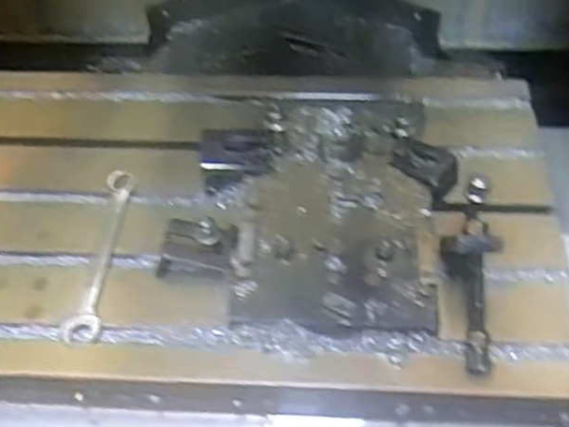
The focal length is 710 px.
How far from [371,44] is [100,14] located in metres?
0.700

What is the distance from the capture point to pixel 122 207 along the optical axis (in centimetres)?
98.5

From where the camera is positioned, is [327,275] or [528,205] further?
[528,205]

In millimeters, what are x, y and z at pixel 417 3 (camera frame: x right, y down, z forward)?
(322, -507, 1695)

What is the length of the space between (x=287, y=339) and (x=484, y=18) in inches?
45.96

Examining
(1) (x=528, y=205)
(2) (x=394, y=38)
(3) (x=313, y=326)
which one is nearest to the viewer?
(3) (x=313, y=326)

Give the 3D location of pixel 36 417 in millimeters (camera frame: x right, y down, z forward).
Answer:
(-299, 246, 866)

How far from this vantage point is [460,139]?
3.388 feet

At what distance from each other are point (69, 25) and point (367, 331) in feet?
4.609

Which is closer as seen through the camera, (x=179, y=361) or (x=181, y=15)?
(x=179, y=361)

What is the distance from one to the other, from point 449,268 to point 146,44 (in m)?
1.223

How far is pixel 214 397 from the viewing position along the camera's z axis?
84.7 cm

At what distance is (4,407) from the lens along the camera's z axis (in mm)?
866

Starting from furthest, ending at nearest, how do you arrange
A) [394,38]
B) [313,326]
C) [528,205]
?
1. [394,38]
2. [528,205]
3. [313,326]

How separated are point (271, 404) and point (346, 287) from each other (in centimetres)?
16.3

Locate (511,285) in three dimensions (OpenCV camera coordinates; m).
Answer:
(0.270, 0.085, 0.834)

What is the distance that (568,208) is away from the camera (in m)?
1.039

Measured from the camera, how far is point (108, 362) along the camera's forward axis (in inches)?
33.65

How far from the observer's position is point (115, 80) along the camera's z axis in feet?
4.618

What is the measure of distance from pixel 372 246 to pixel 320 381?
179mm

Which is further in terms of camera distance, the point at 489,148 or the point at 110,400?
the point at 489,148

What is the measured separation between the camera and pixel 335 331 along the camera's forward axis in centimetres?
81.6

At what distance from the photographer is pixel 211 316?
85.2 cm
